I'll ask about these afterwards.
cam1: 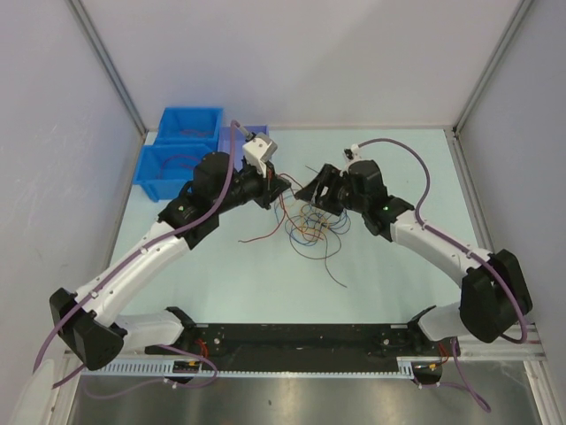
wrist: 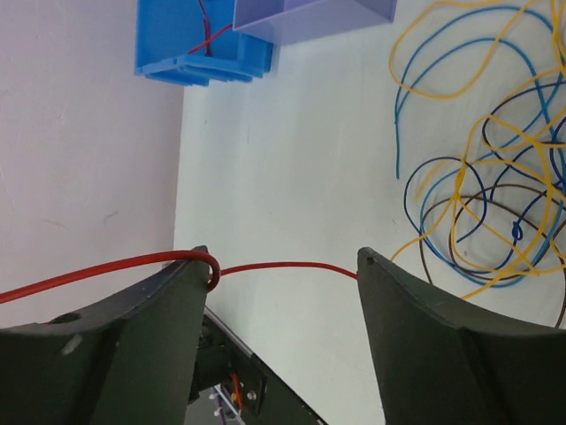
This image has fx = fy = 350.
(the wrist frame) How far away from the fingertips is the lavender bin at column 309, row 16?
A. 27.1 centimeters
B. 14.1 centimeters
A. 27.1 centimeters
